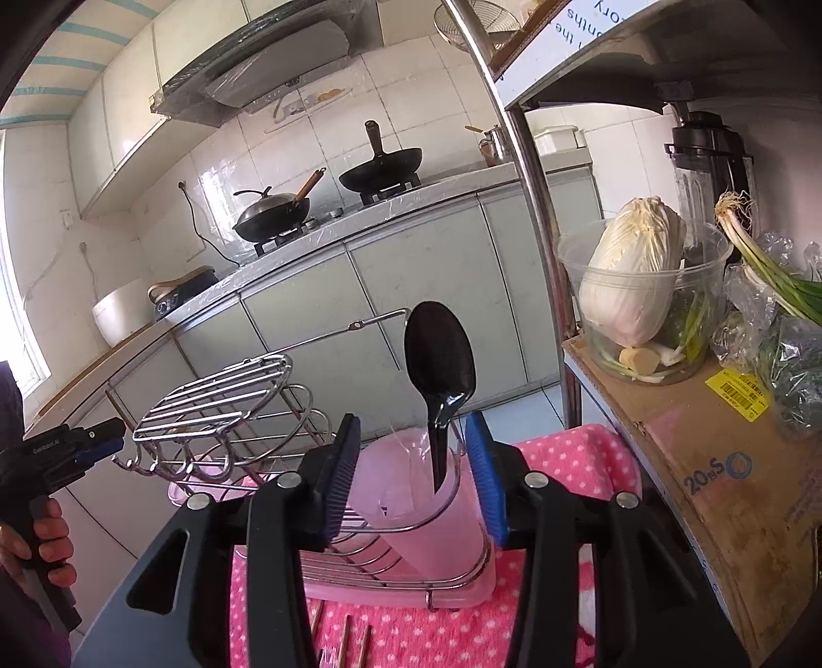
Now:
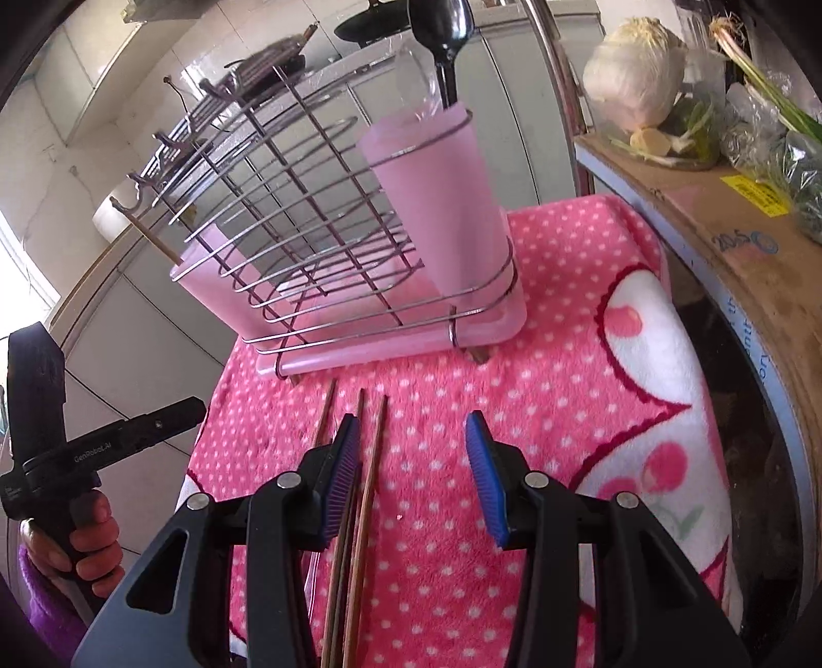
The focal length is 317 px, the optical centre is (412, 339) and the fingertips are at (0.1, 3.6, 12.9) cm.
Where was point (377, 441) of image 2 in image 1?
[362, 660]
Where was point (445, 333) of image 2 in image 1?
[422, 597]
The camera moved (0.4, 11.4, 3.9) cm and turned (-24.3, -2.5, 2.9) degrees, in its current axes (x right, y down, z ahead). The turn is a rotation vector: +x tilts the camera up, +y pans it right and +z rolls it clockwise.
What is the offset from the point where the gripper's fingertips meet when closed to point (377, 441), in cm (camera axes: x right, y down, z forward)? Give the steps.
Same point in image 1: (362, 660)
Lens distortion: too large to triangulate
Depth ≈ 22.6 cm
Right of the camera ≈ -2.6 cm
Down from the camera ≈ 7.6 cm
Offset = (right, down, depth) - fingertips = (-2.6, 7.6, 22.6) - (0.1, 3.6, 12.9) = (-2.7, 4.0, 9.7) cm
If I closed now, would that point be between the fingertips? no
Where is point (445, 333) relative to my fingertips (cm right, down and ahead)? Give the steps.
Same point in image 1: (422, 597)
Lens distortion: too large to triangulate
Depth ≈ 21.8 cm
Right of the camera = (x - centre x) * depth / focal length = (445 - 412) * 21.8 / 317 = 2.3 cm
Down from the camera = (y - centre y) * depth / focal length = (333 - 339) * 21.8 / 317 = -0.4 cm
Offset = (right, down, depth) - fingertips = (2.3, -0.4, 21.8) - (0.1, 3.6, 12.9) = (2.2, -4.0, 8.9) cm
If I closed now, would that point be between the fingertips? no
